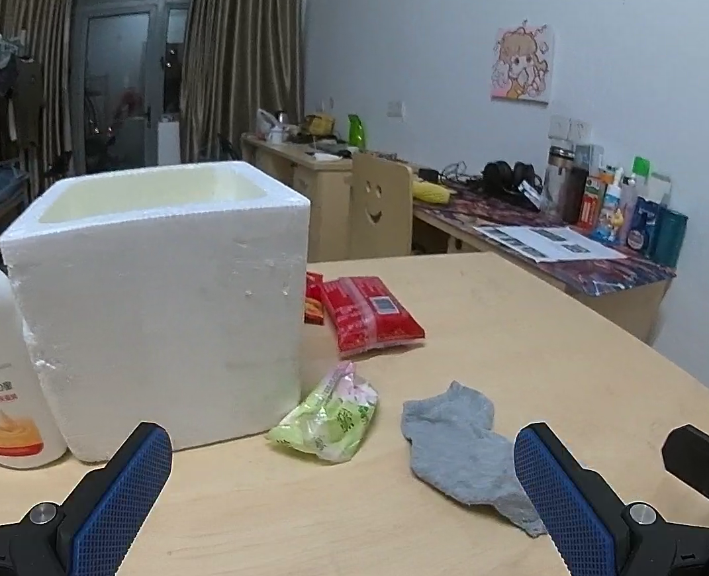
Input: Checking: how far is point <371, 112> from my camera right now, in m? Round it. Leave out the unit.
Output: 2.33
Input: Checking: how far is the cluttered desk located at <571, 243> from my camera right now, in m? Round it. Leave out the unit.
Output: 0.84
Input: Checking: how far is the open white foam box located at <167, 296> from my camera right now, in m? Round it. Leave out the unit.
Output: 0.20
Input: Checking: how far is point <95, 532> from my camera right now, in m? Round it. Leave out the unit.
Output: 0.06
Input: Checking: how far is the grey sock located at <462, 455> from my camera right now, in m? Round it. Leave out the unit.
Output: 0.25
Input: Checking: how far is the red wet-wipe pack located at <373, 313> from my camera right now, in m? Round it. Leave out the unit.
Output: 0.38
